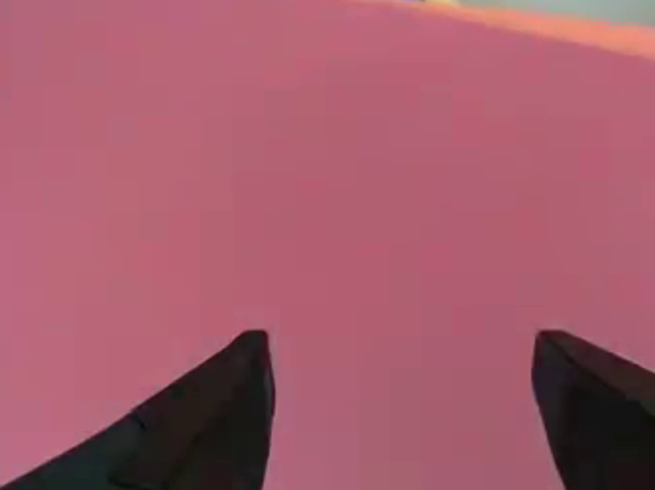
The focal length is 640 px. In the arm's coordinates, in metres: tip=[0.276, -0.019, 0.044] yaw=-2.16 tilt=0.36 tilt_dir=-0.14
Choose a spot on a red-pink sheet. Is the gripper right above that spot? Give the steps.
Red-pink sheet: pixel (93, 160)
Where the gripper would land: (429, 320)
Gap right in the picture ≈ -0.087 m
Gap up in the picture ≈ 0.040 m
Picture right, in the arm's axes = (cos(yaw), sin(yaw)) = (cos(-2.16), sin(-2.16)) = (-0.556, -0.831)
Picture up, in the arm's axes = (-sin(yaw), cos(yaw)) = (0.831, -0.556)
Move = gap right × picture right + gap up × picture up = -0.087 × (-0.556, -0.831) + 0.040 × (0.831, -0.556) = (0.082, 0.050) m
Goal = tip + move = (0.276, -0.019) + (0.082, 0.050) = (0.358, 0.031) m
Length of the move = √(0.082² + 0.050²) = 0.096 m
Lined up (within 0.02 m)? 0.096 ≥ 0.02, so no
